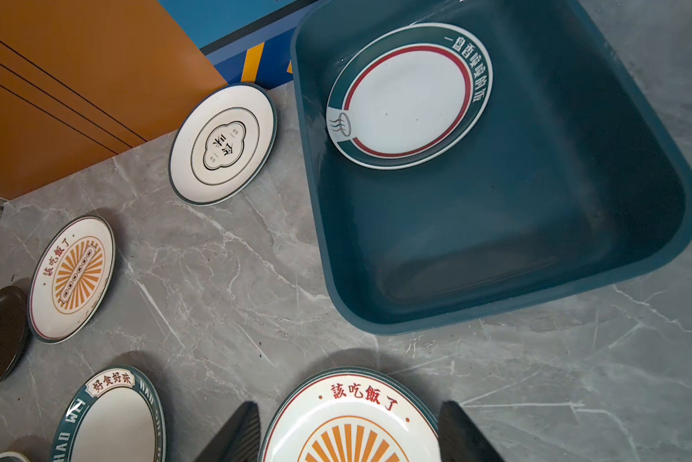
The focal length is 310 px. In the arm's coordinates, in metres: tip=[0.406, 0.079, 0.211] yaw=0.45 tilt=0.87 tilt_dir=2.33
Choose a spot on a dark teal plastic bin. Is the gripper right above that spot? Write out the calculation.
Dark teal plastic bin: pixel (559, 203)
Going straight down, the gripper lands at: (426, 383)
Offset right in the picture ≈ 0.126 m
Offset up in the picture ≈ 0.139 m
Picture right, in the arm's axes = (cos(yaw), sin(yaw)) = (cos(0.45), sin(0.45)) = (0.900, 0.435)
Picture up, in the arm's axes = (-sin(yaw), cos(yaw)) = (-0.435, 0.900)
Move = offset right × picture right + offset up × picture up = 0.126 × (0.900, 0.435) + 0.139 × (-0.435, 0.900) = (0.053, 0.180) m
Goal = tip + move = (0.406, 0.079) + (0.053, 0.180) = (0.459, 0.259) m
Length of the move = √(0.053² + 0.180²) = 0.188 m
Lined up (within 0.02 m)? 0.188 ≥ 0.02, so no
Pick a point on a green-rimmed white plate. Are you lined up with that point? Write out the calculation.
Green-rimmed white plate: pixel (410, 93)
Going straight down, the gripper lands at: (426, 383)
Offset right in the picture ≈ 0.007 m (measured parallel to the ground, though from here the point appears left of the landing spot)
Offset up in the picture ≈ 0.282 m
Picture right, in the arm's axes = (cos(yaw), sin(yaw)) = (cos(0.45), sin(0.45)) = (0.900, 0.435)
Picture up, in the arm's axes = (-sin(yaw), cos(yaw)) = (-0.435, 0.900)
Move = offset right × picture right + offset up × picture up = 0.007 × (0.900, 0.435) + 0.282 × (-0.435, 0.900) = (-0.116, 0.257) m
Goal = tip + move = (0.406, 0.079) + (-0.116, 0.257) = (0.290, 0.336) m
Length of the move = √((-0.116)² + 0.257²) = 0.282 m
Lined up (within 0.02 m)? 0.282 ≥ 0.02, so no
